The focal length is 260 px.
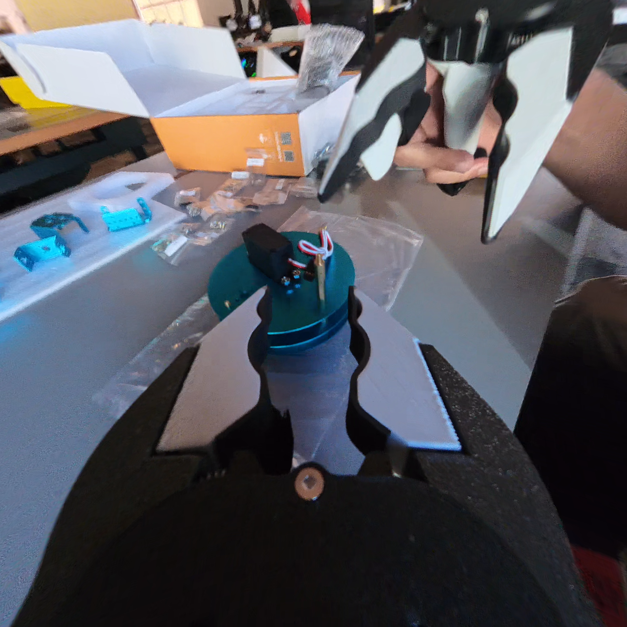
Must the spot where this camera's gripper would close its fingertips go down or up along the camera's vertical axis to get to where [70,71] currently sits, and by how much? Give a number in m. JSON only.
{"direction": "up", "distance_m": 0.402}

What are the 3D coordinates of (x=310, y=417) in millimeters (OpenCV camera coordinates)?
(-2, 72, 181)

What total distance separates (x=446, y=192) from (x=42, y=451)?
38.7 cm

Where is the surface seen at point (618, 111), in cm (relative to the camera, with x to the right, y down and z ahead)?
(24.6, -16.3, 21.2)

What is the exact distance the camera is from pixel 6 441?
0.190 metres

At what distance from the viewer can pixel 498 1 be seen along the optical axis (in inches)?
5.22

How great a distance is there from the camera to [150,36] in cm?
65.9

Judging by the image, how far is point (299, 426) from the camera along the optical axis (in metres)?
0.178

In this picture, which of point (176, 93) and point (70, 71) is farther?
point (176, 93)

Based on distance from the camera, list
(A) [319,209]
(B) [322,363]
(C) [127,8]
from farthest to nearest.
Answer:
(C) [127,8] > (A) [319,209] > (B) [322,363]

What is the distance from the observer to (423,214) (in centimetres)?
33.4

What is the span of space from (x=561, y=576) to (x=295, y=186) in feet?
1.436

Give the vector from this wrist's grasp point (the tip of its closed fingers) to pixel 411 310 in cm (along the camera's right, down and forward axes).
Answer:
(8.8, 1.1, 8.3)

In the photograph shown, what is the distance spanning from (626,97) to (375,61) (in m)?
0.218

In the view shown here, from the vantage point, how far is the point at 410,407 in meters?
0.071

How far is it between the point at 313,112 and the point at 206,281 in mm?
327

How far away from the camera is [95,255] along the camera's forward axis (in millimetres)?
332

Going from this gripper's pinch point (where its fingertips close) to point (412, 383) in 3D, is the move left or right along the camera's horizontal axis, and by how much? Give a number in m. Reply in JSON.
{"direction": "right", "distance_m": 0.029}

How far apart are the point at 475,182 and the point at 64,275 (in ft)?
1.802

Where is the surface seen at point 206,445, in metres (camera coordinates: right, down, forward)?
(-0.025, 0.031, 0.062)

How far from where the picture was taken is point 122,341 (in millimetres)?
241

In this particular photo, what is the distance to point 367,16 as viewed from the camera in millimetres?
1603

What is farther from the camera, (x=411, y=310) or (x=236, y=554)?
(x=411, y=310)

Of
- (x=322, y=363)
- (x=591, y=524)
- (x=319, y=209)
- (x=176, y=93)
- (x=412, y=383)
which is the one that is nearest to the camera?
(x=412, y=383)

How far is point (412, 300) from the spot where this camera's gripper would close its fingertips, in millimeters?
128

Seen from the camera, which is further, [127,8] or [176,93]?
[127,8]

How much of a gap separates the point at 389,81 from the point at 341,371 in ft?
0.609
